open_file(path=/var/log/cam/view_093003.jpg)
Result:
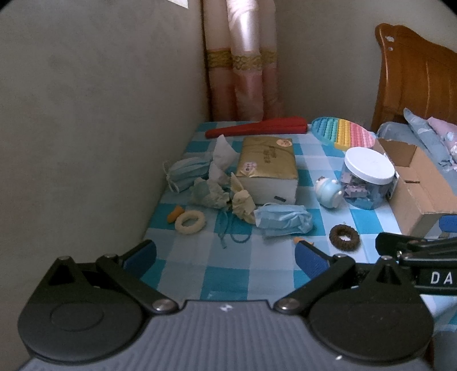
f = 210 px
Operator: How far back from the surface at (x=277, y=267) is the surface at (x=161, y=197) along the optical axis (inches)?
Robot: 4.8 in.
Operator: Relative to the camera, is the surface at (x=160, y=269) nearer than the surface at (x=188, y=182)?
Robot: Yes.
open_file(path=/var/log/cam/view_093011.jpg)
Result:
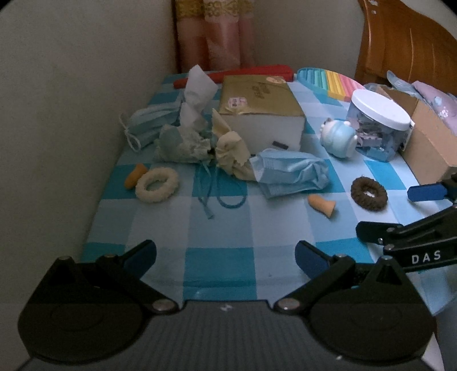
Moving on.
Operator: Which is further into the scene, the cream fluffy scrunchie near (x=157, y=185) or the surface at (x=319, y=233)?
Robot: The cream fluffy scrunchie near (x=157, y=185).
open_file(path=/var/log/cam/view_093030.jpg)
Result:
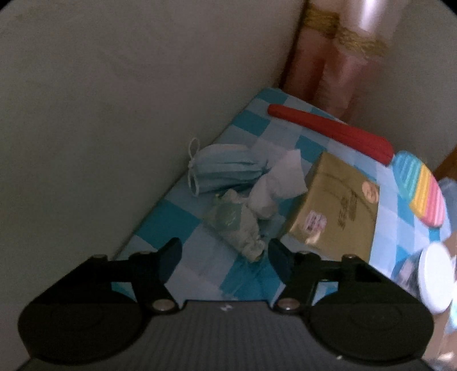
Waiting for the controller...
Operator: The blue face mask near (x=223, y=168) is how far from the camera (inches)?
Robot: 9.5 in.
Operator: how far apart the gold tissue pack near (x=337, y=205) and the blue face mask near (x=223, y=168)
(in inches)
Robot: 5.2 in.
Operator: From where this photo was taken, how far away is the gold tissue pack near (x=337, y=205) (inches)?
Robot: 7.7 in.
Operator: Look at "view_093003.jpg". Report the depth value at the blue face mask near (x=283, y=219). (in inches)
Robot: 11.1 in.
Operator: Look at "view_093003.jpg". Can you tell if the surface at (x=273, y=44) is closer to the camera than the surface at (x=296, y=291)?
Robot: No.
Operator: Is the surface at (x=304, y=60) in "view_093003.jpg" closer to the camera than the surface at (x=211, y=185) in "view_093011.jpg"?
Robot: No.
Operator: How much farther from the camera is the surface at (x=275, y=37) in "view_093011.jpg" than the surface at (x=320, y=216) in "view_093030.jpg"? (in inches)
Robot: 28.6 in.
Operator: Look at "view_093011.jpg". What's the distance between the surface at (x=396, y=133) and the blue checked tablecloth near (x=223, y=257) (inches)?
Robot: 10.7 in.
